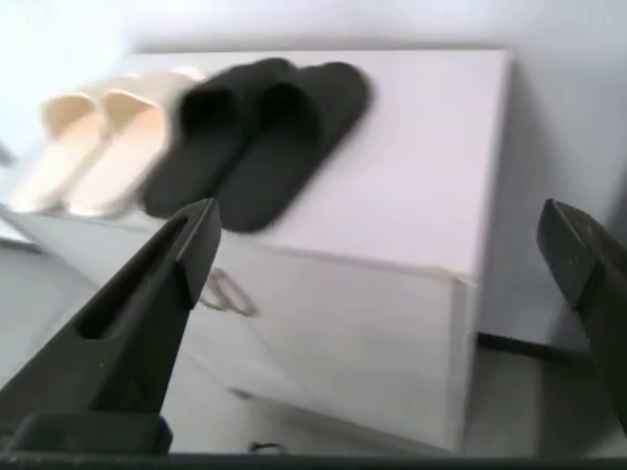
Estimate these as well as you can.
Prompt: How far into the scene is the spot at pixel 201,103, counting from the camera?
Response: 18.5 in

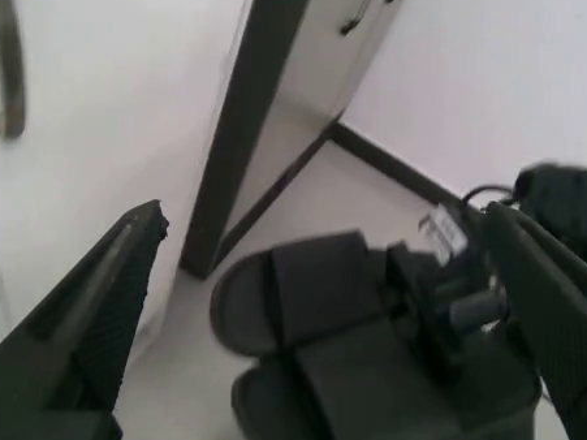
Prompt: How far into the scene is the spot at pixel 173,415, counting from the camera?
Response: 30.3 in

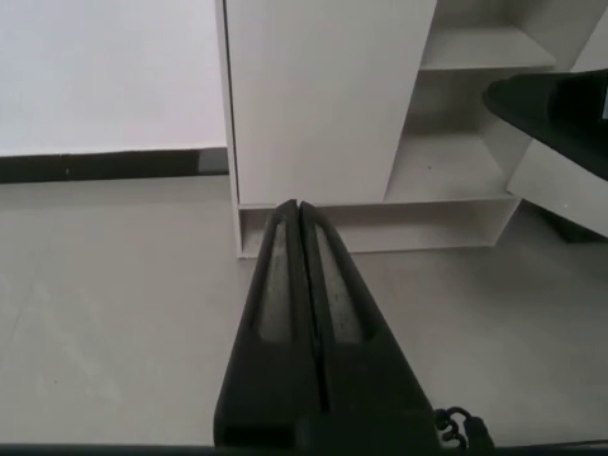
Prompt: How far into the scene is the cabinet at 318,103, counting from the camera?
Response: 23.3 in

